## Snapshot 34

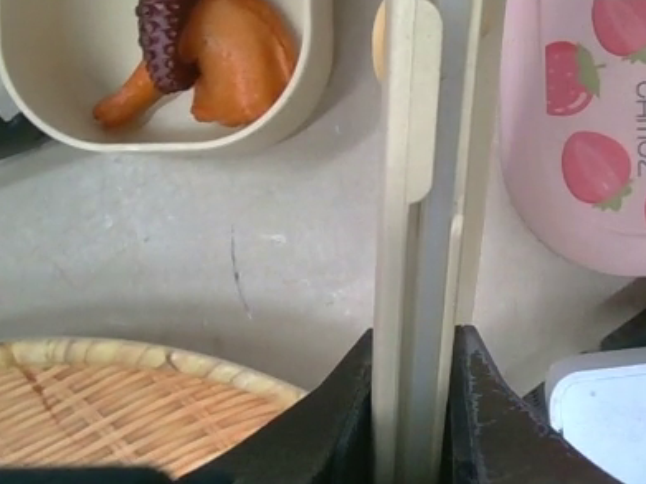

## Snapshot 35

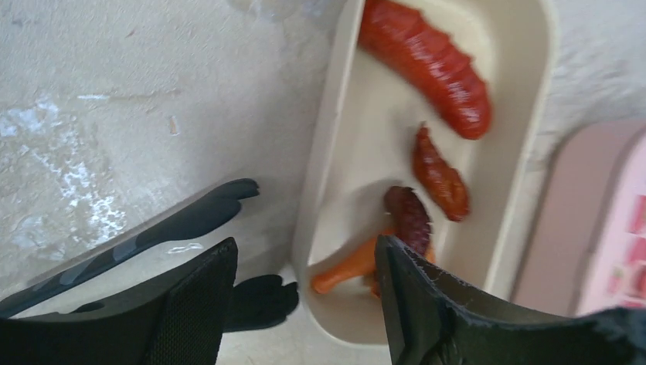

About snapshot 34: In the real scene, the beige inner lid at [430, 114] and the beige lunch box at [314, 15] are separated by 15.8 centimetres, point to point.
